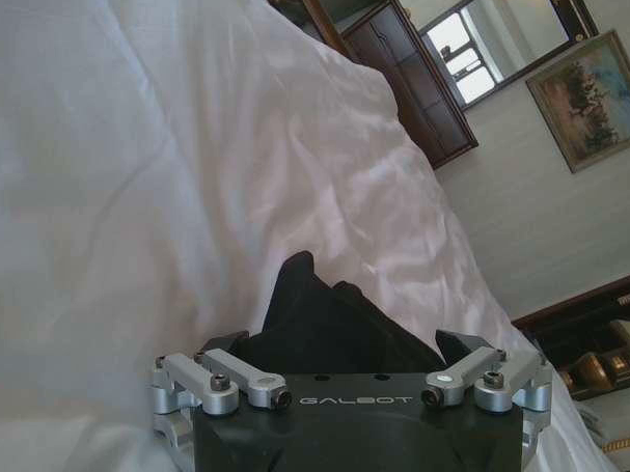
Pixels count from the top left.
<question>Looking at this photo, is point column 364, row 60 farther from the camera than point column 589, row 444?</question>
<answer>Yes</answer>
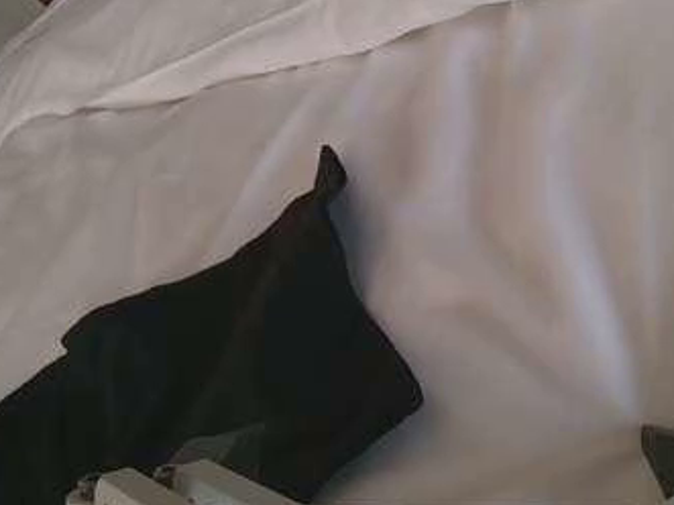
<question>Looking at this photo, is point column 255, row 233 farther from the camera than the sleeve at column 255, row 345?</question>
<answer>Yes</answer>
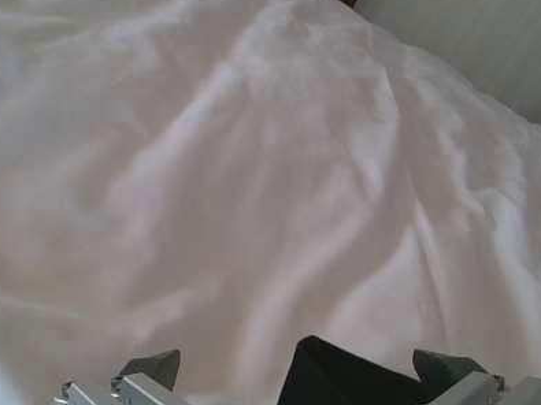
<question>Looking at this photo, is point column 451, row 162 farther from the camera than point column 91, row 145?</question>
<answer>Yes</answer>
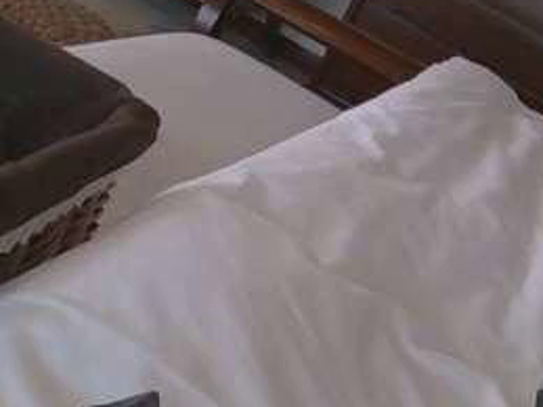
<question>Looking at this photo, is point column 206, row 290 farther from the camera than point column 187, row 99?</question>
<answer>No</answer>
